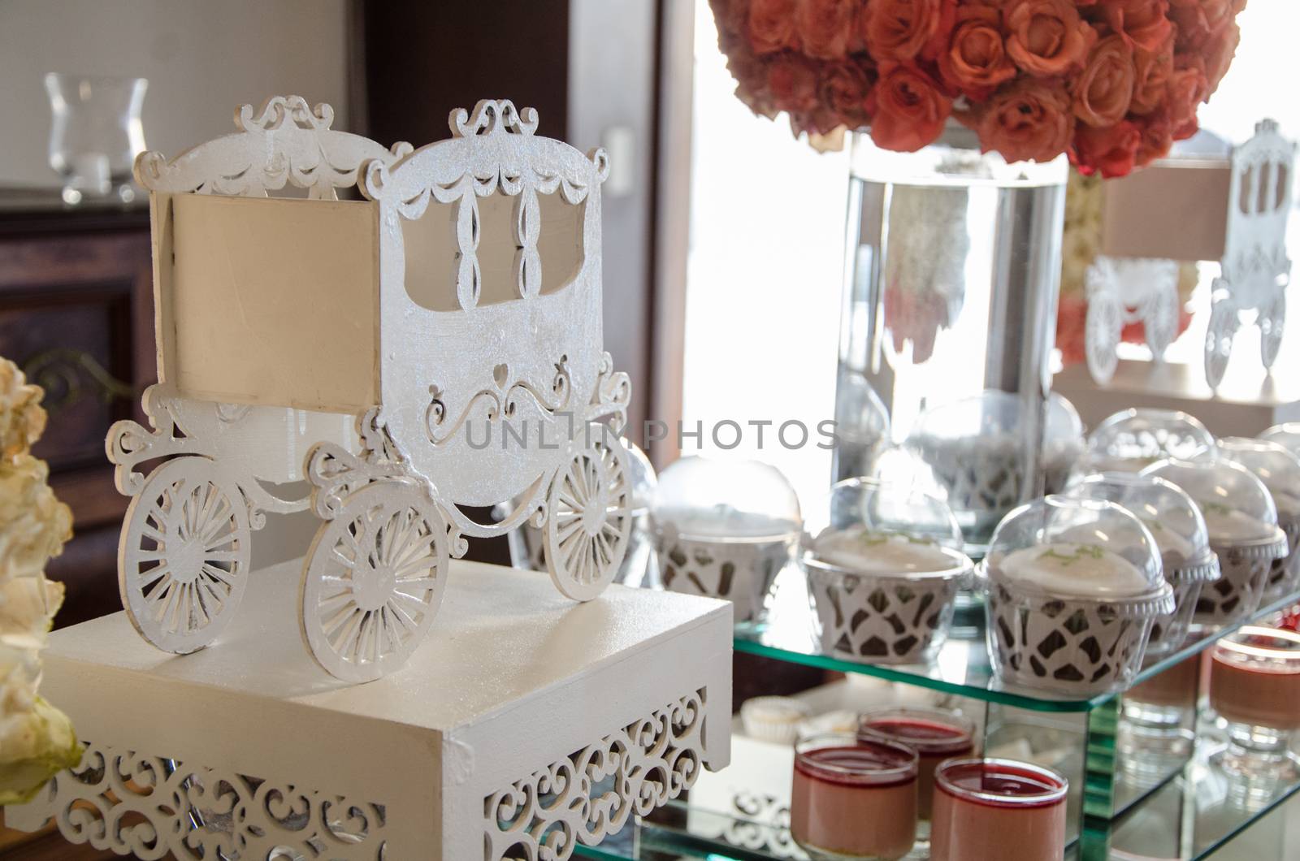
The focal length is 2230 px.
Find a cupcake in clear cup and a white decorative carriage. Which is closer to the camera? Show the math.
Cupcake in clear cup: at (1072, 594), depth ≈ 92.6 cm
White decorative carriage: at (368, 372), depth ≈ 77.3 cm
Compare the depths: 77.3 < 92.6
Closer to the camera: white decorative carriage
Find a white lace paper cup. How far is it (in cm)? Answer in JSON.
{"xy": [1070, 638], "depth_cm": 91.9}
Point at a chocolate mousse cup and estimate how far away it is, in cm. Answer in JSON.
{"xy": [926, 744], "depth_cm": 99.9}
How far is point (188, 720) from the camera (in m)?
0.77
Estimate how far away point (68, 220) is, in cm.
134.7
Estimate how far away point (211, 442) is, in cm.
81.8
